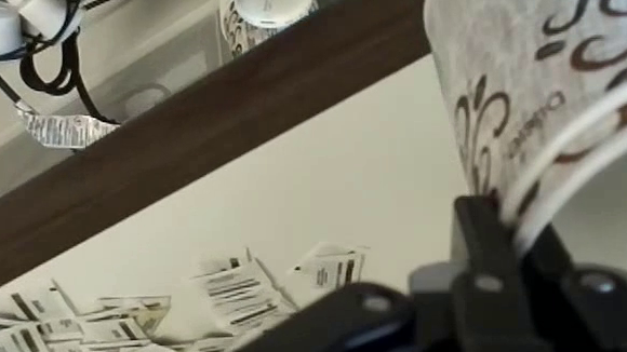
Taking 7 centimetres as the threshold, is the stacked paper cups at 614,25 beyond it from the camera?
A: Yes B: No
A: Yes
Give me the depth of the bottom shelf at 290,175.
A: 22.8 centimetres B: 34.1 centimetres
B: 34.1 centimetres
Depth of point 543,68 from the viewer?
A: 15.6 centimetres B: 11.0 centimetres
A: 15.6 centimetres
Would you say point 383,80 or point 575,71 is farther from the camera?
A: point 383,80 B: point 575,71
A: point 383,80
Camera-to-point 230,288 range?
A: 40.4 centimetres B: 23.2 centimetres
A: 40.4 centimetres
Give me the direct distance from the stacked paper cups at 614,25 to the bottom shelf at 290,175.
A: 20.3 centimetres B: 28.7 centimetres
A: 20.3 centimetres
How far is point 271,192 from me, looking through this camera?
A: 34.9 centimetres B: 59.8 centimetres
A: 34.9 centimetres
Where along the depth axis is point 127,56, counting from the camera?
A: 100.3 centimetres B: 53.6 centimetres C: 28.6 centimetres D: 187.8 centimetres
A: 100.3 centimetres
